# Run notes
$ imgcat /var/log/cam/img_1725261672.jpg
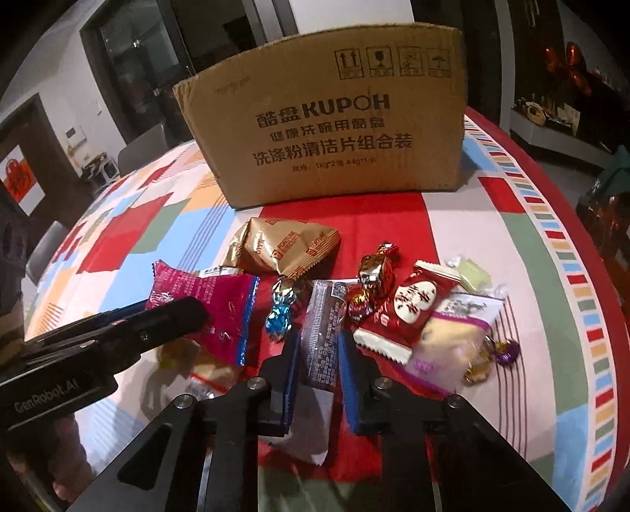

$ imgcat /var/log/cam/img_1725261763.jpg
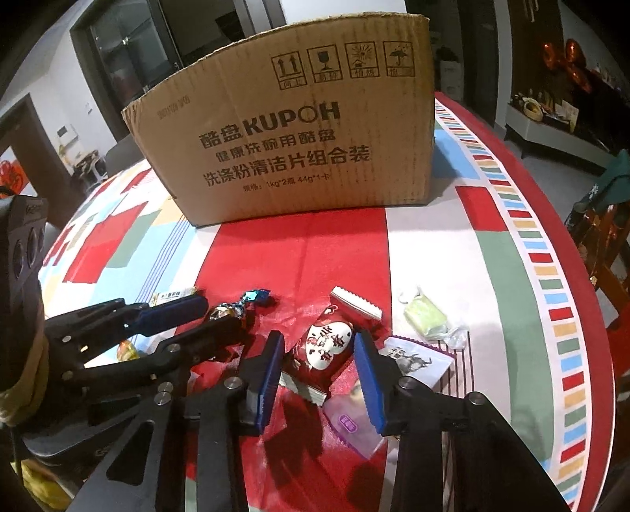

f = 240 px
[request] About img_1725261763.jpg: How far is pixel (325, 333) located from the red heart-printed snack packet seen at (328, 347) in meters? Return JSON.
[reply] {"answer_m": 0.007}
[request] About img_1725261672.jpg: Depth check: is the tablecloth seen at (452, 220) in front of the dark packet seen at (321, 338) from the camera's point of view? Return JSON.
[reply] {"answer": false}
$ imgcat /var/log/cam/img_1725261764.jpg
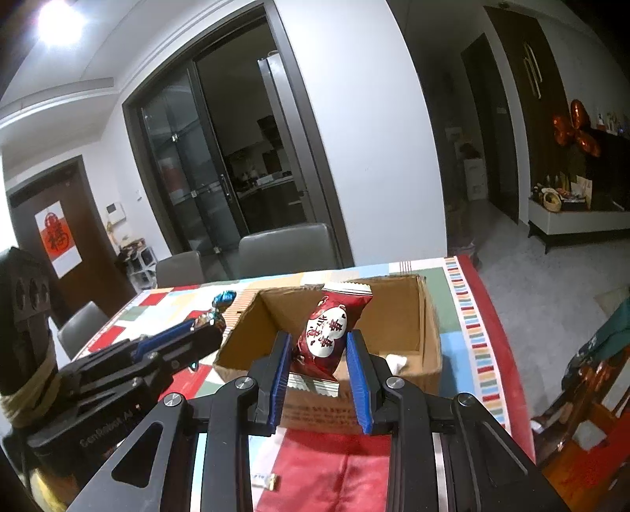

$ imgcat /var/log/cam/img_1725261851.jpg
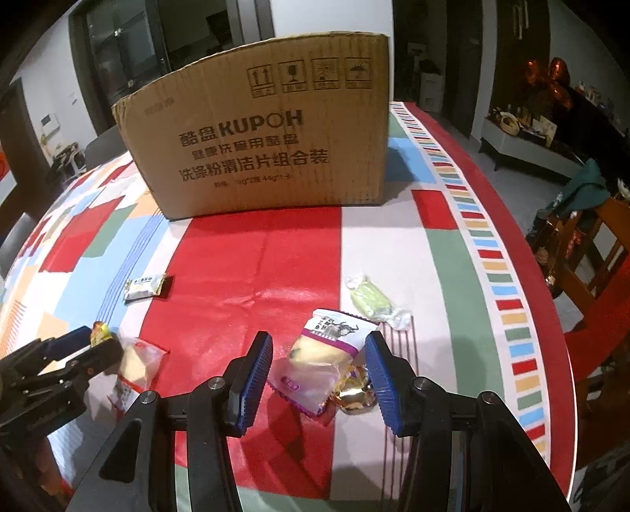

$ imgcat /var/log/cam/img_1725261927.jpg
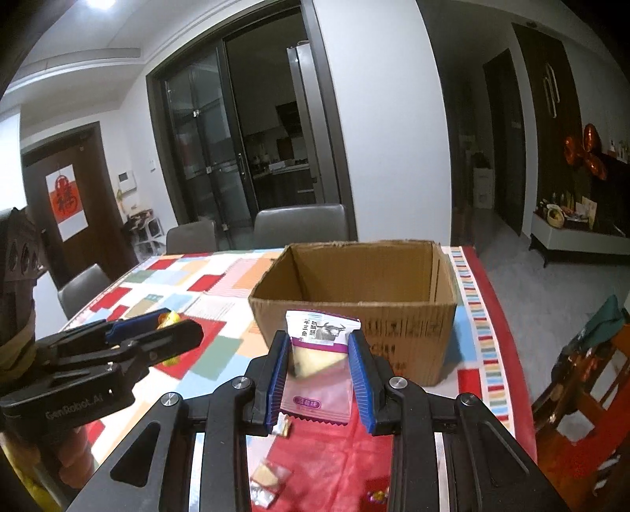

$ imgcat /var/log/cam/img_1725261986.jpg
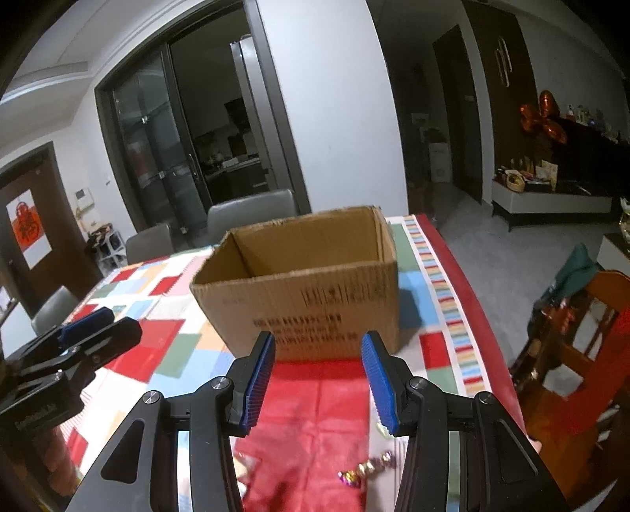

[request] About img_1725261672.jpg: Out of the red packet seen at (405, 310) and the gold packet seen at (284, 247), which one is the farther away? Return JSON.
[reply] {"answer": "gold packet"}
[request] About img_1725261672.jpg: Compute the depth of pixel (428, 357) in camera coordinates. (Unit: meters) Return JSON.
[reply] {"answer_m": 0.106}
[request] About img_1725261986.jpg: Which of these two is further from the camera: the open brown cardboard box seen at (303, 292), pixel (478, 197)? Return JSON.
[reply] {"answer": "pixel (478, 197)"}
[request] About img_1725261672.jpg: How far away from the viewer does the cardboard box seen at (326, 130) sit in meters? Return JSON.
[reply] {"answer_m": 0.167}
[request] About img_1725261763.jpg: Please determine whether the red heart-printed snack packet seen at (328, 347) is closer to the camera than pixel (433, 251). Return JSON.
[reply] {"answer": true}
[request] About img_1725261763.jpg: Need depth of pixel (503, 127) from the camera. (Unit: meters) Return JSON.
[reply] {"answer_m": 1.523}
